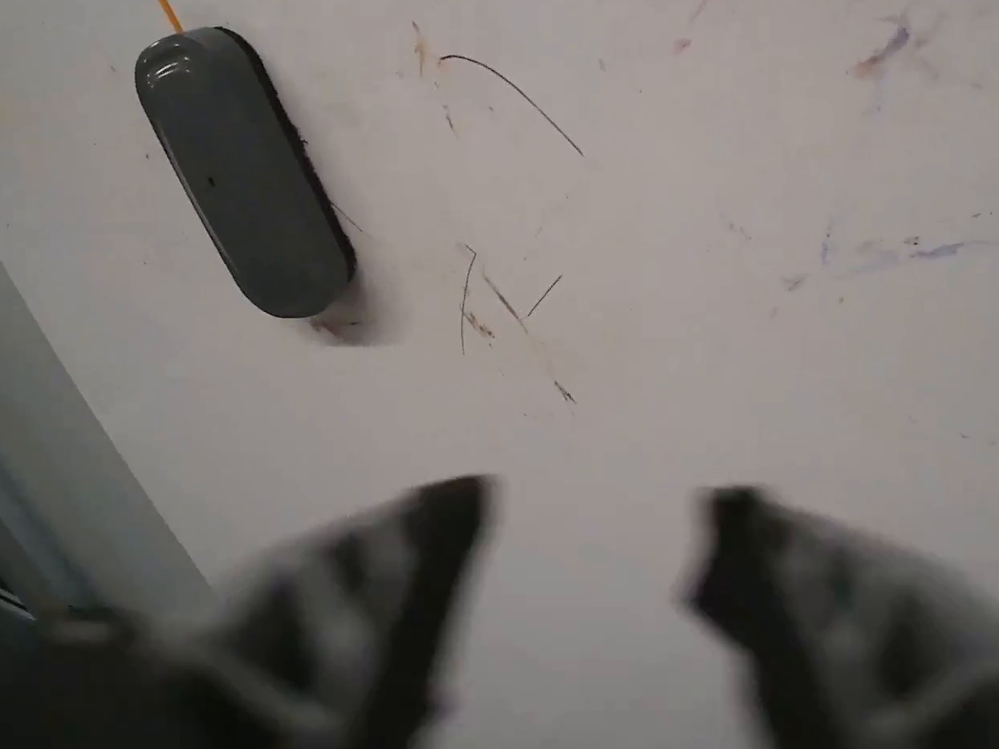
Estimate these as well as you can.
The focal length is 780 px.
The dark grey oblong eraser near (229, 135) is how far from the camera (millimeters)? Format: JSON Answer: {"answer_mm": 293}
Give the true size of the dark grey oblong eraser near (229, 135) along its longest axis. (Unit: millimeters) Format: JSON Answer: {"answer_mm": 123}
